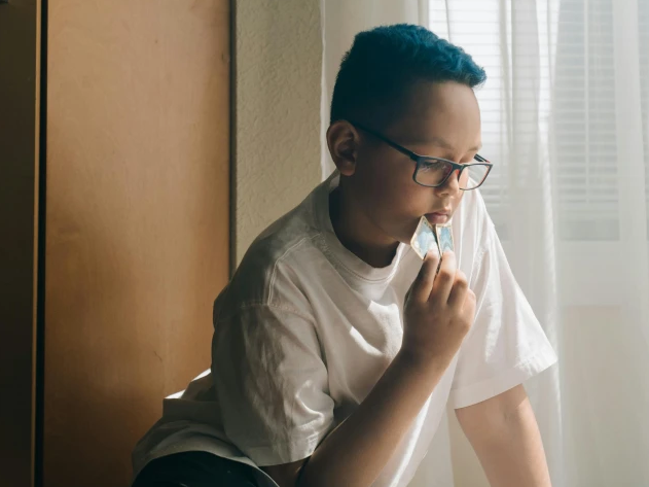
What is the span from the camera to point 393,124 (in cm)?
99

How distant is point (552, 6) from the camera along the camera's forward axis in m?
1.54

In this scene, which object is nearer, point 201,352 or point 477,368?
point 477,368

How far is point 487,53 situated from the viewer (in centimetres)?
158

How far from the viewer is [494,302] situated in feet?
3.82

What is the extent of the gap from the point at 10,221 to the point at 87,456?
471 mm

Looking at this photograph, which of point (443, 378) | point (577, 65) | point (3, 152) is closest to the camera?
point (443, 378)

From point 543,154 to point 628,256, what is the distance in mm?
296

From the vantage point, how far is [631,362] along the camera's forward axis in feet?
5.19

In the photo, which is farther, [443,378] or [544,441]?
[544,441]

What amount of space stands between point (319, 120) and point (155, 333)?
1.84 ft

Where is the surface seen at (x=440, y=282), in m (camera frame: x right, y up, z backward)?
(0.16, -0.05, -0.99)

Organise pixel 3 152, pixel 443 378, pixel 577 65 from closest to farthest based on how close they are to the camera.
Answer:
pixel 443 378 < pixel 3 152 < pixel 577 65

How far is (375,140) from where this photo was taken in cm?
100

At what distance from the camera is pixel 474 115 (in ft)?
3.25

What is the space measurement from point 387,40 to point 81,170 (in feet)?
2.24

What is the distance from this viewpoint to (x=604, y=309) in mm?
1642

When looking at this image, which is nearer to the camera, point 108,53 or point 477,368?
point 477,368

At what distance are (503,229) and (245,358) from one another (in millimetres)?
865

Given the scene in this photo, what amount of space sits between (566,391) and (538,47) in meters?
0.74

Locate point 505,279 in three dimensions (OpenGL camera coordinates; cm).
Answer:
(30, -6, -119)

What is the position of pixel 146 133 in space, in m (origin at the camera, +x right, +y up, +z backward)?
(-0.35, 0.22, -1.45)

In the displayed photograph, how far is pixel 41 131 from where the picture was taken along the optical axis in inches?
54.2
